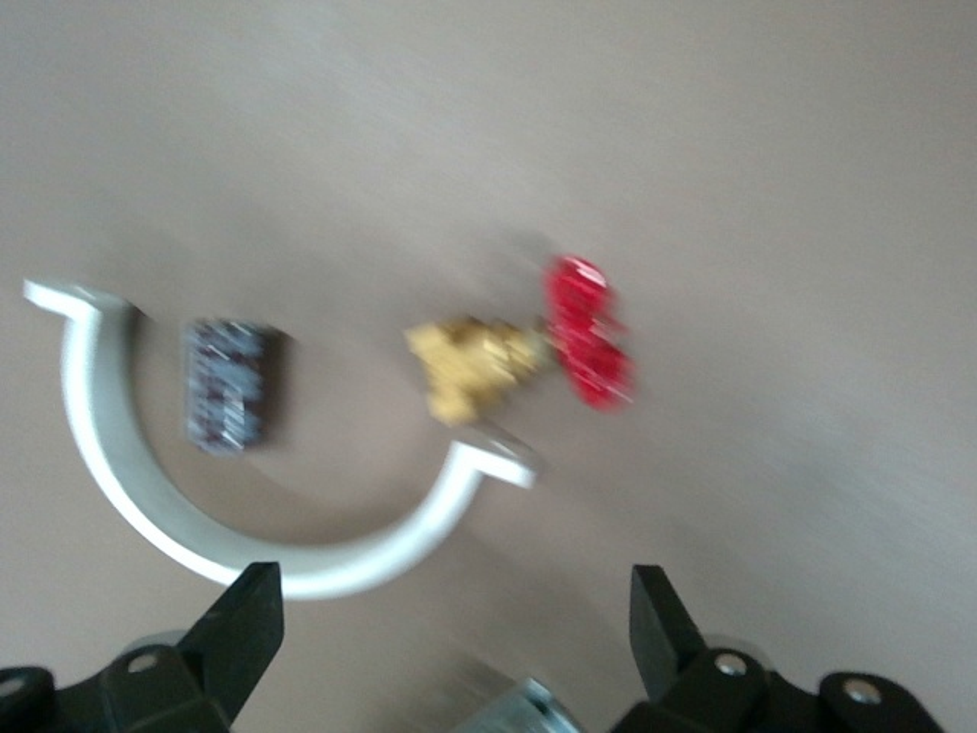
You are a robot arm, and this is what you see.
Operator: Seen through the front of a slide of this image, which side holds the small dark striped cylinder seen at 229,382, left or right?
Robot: left
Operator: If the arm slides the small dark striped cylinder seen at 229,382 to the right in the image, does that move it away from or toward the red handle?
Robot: toward
